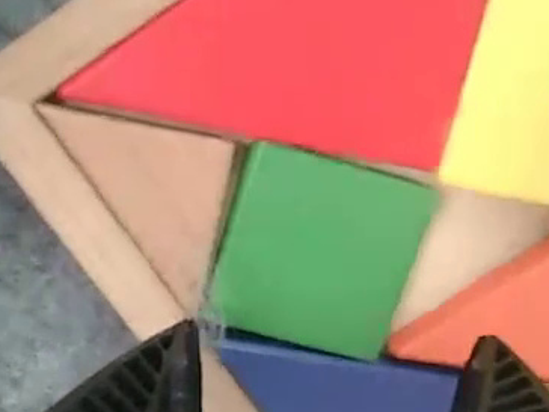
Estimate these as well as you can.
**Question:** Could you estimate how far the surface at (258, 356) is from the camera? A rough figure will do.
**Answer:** It's roughly 0.13 m from the lens.

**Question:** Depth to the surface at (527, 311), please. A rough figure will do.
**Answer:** I'd say 0.13 m.

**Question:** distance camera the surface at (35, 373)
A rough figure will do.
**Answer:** 0.14 m or so.

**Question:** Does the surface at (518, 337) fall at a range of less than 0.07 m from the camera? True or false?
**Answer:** False

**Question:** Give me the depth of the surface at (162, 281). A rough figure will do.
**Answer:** About 0.13 m from the camera.

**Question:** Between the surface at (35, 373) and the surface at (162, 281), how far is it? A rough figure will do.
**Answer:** Approximately 0.04 m.

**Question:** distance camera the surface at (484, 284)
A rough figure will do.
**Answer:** 0.14 m, roughly.

